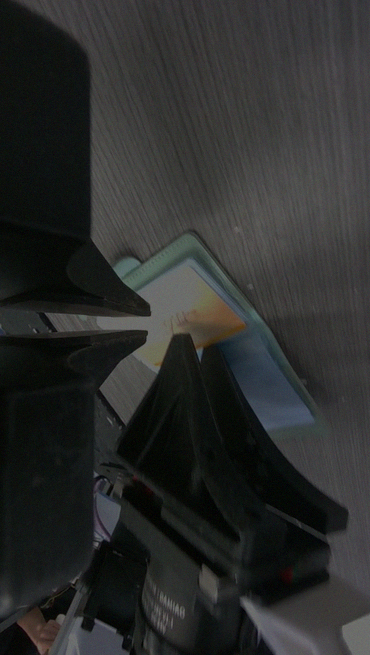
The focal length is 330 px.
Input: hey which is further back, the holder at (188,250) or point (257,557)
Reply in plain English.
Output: Ranking the holder at (188,250) and point (257,557) by depth, the farther comes out as the holder at (188,250).
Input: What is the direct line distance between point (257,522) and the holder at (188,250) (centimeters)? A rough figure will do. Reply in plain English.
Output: Point (257,522) and the holder at (188,250) sit about 13 centimetres from each other.
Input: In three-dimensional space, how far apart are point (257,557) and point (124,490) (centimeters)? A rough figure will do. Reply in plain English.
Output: The distance separating point (257,557) and point (124,490) is roughly 8 centimetres.
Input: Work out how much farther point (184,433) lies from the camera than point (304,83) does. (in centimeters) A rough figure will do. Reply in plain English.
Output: The distance from the camera to point (184,433) exceeds that to point (304,83) by 5 centimetres.
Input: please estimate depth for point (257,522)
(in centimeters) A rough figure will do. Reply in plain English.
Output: From the viewpoint of this photo, point (257,522) is 12 centimetres away.
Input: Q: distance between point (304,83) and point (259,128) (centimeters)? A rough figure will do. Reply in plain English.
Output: Between point (304,83) and point (259,128), the distance is 2 centimetres.
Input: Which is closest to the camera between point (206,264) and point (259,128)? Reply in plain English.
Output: For point (206,264) versus point (259,128), closer to the camera is point (259,128).
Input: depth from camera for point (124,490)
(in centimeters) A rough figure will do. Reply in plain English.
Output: Relative to the camera, point (124,490) sits at a depth of 18 centimetres.
